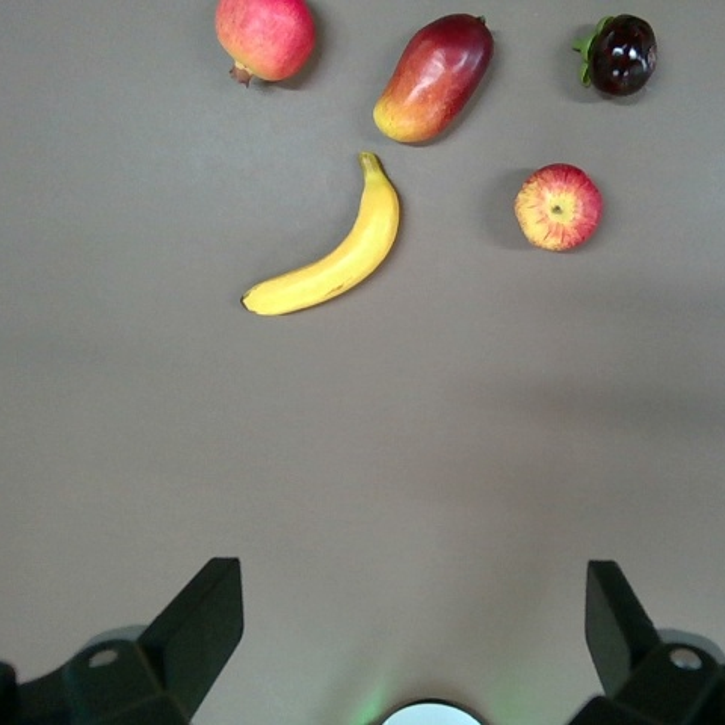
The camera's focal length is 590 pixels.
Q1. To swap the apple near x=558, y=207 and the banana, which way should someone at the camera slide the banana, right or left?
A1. right

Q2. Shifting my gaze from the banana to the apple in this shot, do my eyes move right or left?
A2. right

